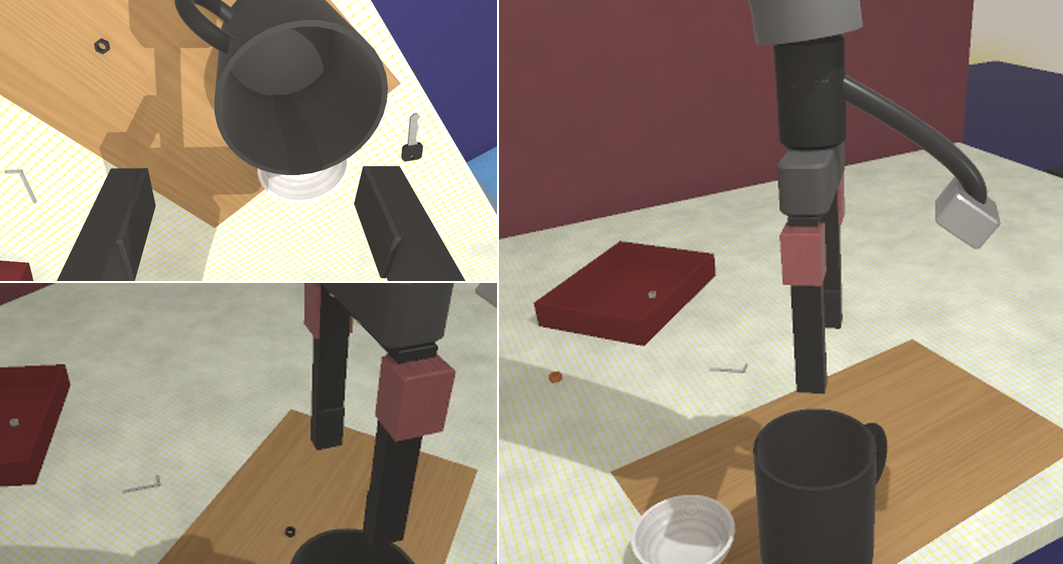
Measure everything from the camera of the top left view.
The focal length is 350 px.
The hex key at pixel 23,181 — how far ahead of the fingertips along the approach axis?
Roughly 158 millimetres ahead of the tips.
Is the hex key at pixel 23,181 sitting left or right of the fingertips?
From what I can see, left.
